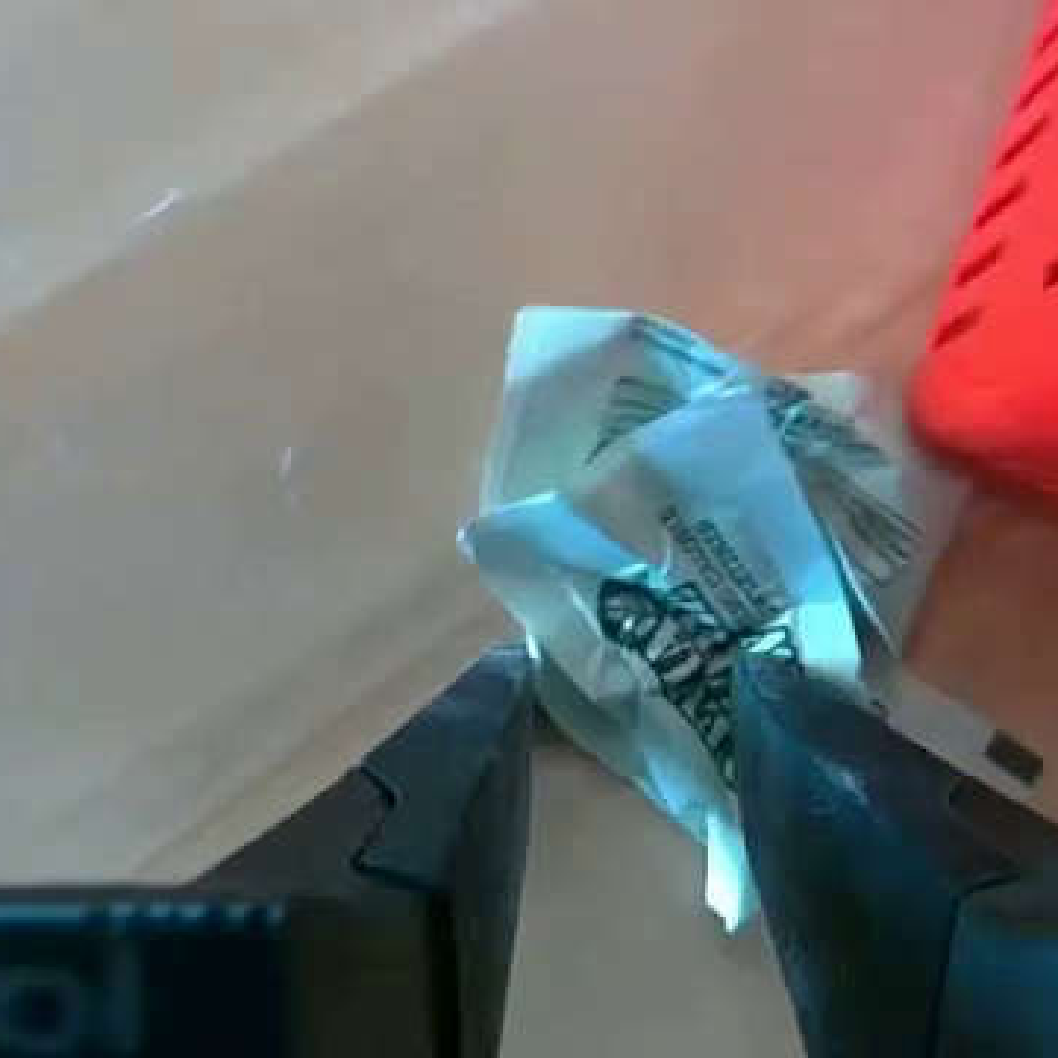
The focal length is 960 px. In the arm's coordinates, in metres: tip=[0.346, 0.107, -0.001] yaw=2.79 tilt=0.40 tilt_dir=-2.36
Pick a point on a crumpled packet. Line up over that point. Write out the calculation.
Crumpled packet: at (683, 545)
Where the gripper would land: (643, 704)
Error right in the picture ~ 0.000 m
Error up in the picture ~ 0.018 m
Picture right, in the arm's axes = (cos(yaw), sin(yaw)) = (cos(2.79), sin(2.79)) = (-0.939, 0.344)
Picture up, in the arm's axes = (-sin(yaw), cos(yaw)) = (-0.344, -0.939)
Move = error right * picture right + error up * picture up = 0.000 * (-0.939, 0.344) + 0.018 * (-0.344, -0.939) = (-0.006, -0.017) m
New position = tip + move = (0.346, 0.107) + (-0.006, -0.017) = (0.340, 0.090) m
Distance to move = sqrt((-0.006)**2 + (-0.017)**2) = 0.018 m
Lined up before moving (within 0.02 m)? 0.018 < 0.02, so yes
